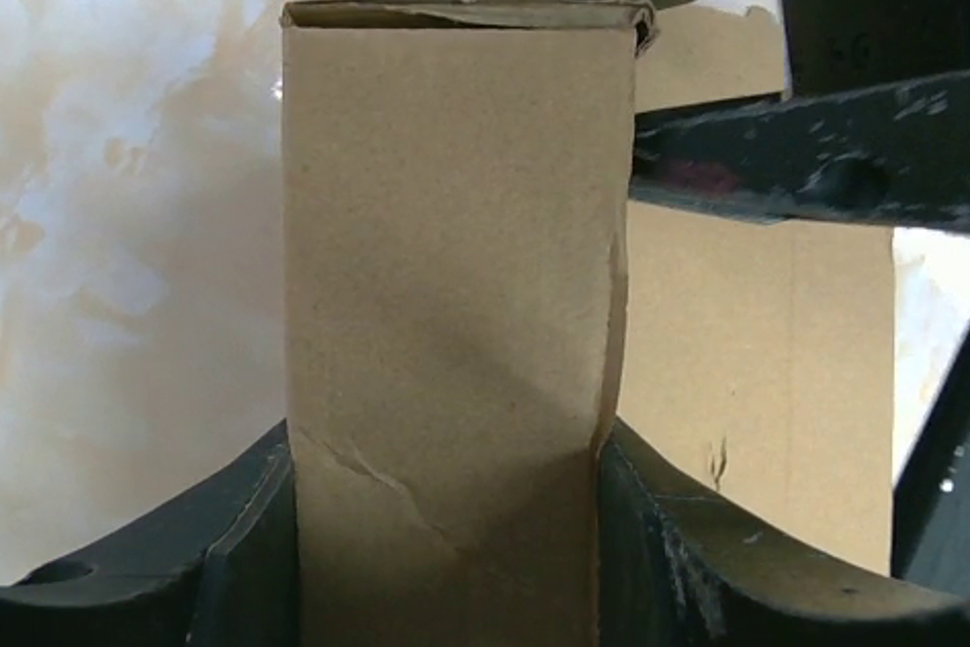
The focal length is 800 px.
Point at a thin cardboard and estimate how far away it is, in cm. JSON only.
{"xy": [455, 144], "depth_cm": 10.9}
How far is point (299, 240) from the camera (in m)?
0.109
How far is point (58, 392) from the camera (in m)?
0.182
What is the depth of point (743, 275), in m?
0.208
